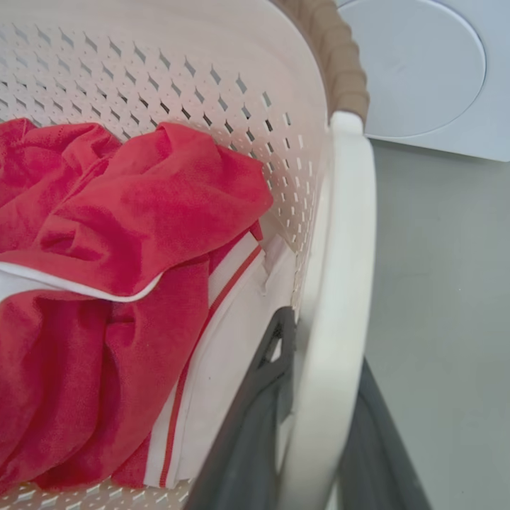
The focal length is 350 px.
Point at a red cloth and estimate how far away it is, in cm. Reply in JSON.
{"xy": [105, 214], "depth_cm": 16.7}
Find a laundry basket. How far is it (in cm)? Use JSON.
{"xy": [236, 68], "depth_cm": 15.0}
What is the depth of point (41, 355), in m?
0.162
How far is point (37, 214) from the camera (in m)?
0.204
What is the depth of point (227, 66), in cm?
15.1
